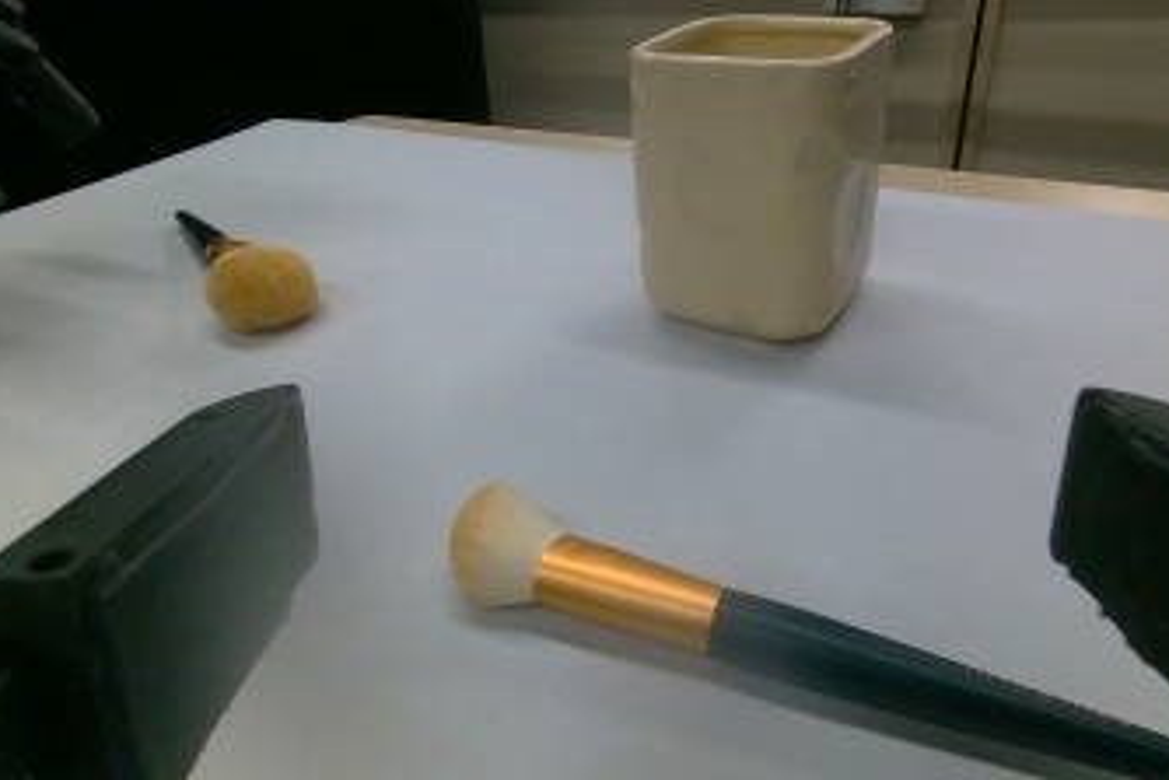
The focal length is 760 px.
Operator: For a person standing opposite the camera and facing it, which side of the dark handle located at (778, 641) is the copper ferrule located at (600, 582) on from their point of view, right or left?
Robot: Right.
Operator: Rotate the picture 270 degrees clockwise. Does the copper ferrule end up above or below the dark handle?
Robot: Below.
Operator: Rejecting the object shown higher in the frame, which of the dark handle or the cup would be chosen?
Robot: The dark handle.
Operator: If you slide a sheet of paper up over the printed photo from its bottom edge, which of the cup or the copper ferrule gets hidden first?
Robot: The copper ferrule.
